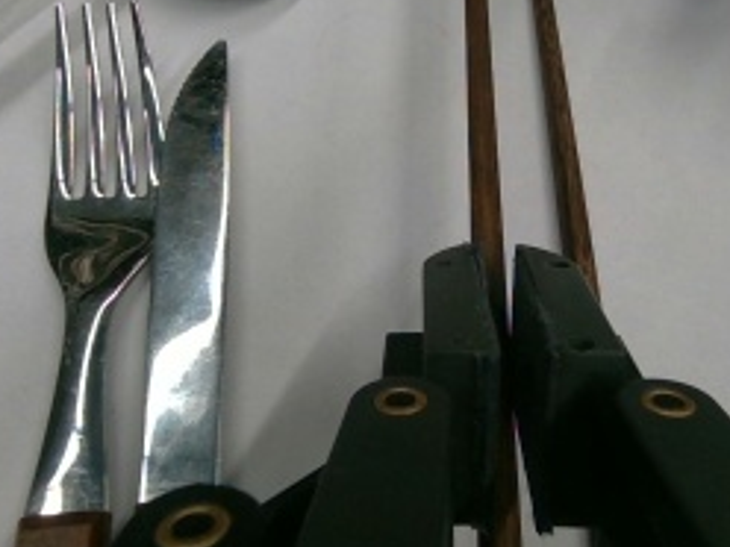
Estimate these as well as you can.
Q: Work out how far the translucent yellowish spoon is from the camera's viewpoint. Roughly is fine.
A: translucent yellowish spoon not visible
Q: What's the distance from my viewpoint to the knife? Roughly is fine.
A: about 137 millimetres
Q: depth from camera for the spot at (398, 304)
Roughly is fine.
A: about 138 millimetres
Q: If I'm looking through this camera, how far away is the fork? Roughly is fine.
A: about 142 millimetres
